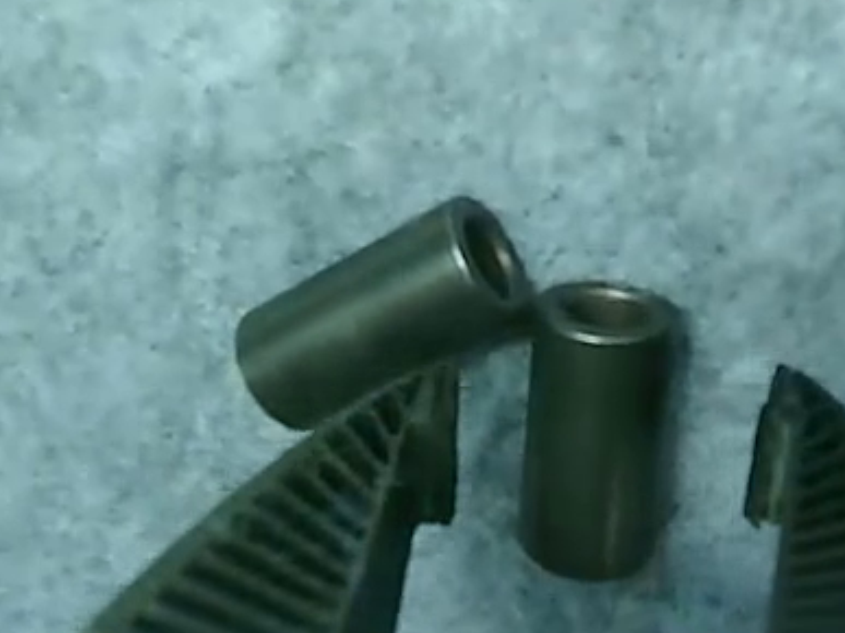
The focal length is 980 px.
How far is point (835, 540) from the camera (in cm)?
10.1
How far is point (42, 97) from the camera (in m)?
0.13
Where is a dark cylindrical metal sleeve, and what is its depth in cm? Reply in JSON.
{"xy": [435, 289], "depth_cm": 11.5}
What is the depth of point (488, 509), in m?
0.14
